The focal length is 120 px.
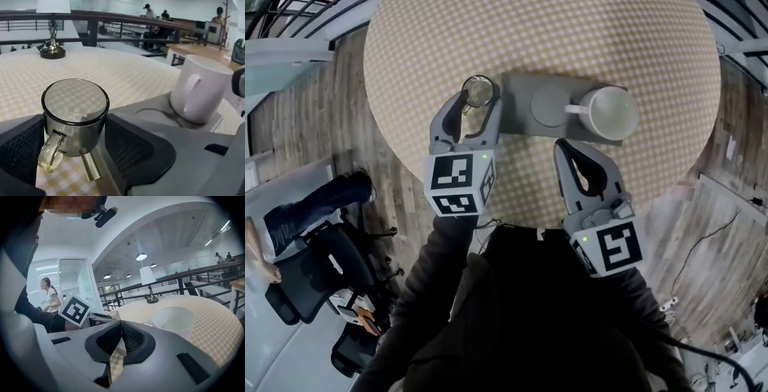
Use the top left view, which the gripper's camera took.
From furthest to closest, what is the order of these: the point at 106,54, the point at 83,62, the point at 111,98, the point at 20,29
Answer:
the point at 20,29 > the point at 106,54 > the point at 83,62 > the point at 111,98

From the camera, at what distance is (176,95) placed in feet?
0.716

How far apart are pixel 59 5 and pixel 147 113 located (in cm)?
46.8

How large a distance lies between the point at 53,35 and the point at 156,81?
1.536 feet

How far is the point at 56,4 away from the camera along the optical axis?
1.045 ft

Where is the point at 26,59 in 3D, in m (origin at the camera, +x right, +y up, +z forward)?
(-0.385, 0.135, 0.376)

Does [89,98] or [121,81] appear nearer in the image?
[89,98]

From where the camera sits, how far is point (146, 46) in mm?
3896

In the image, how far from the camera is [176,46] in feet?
4.171

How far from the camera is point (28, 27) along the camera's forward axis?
362.2 centimetres

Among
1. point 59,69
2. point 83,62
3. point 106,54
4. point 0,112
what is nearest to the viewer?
point 0,112

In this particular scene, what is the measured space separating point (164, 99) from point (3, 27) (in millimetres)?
6143

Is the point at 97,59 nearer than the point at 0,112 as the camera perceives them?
No

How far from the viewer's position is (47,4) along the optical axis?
299 mm

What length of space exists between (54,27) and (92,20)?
0.494 metres

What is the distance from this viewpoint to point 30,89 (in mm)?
261

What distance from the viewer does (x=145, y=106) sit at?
8.81 inches

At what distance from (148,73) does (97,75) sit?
22.4 cm

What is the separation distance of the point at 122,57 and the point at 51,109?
23.90 inches

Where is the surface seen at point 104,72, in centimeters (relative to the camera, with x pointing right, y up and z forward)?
(-6.4, 9.4, 45.4)

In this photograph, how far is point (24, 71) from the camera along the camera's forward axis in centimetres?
31.5

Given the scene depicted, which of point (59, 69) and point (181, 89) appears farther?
point (59, 69)

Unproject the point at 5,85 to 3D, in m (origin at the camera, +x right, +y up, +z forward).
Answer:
(-0.311, 0.011, 0.235)
